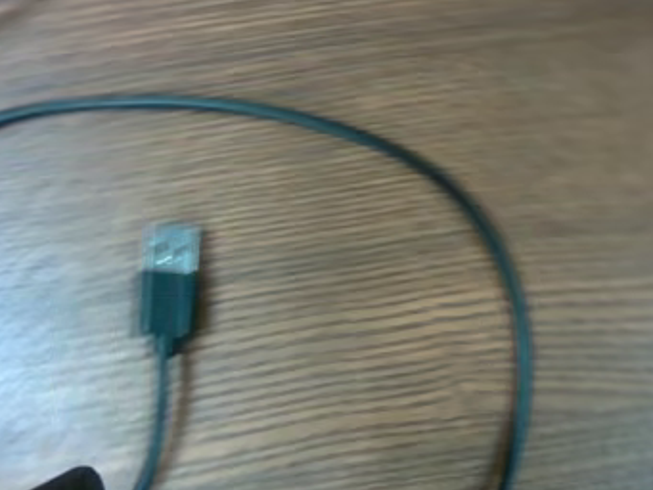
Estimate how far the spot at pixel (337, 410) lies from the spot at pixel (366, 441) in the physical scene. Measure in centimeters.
approx. 1.1 centimeters
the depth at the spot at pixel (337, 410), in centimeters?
approx. 16.6 centimeters
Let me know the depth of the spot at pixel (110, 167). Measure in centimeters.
approx. 18.2 centimeters
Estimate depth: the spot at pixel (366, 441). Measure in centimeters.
approx. 16.4 centimeters
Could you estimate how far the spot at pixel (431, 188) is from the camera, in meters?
approx. 0.171 meters
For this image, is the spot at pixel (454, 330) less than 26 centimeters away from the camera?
yes
